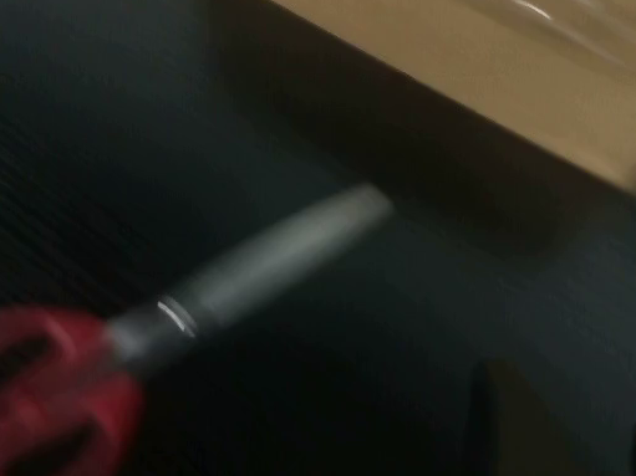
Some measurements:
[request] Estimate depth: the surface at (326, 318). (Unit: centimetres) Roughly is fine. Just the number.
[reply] 28
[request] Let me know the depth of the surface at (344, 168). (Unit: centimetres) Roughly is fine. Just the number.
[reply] 29
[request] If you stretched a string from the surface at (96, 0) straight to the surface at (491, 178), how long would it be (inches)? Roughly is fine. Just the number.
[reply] 7
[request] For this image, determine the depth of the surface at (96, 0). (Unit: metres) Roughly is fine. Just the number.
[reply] 0.31
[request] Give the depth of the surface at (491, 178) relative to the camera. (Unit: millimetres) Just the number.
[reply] 294
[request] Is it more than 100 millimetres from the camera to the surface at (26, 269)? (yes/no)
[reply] Yes
